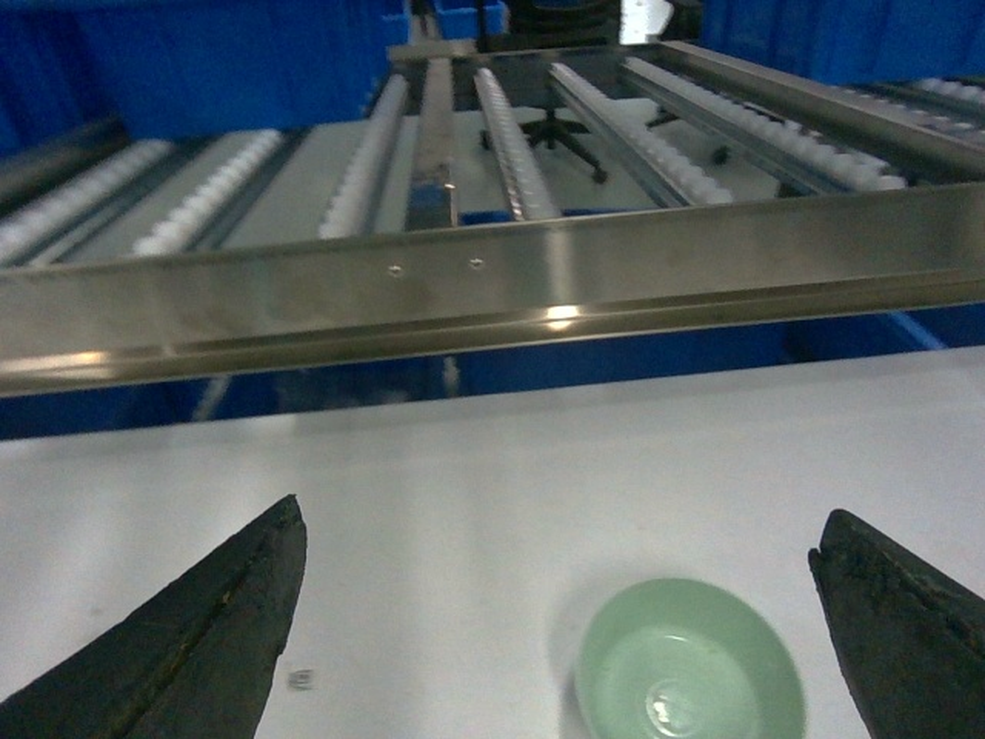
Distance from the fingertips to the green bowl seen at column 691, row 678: 326 millimeters.
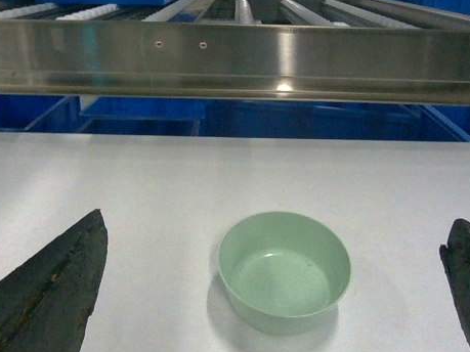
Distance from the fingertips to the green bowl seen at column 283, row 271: 328 millimeters.
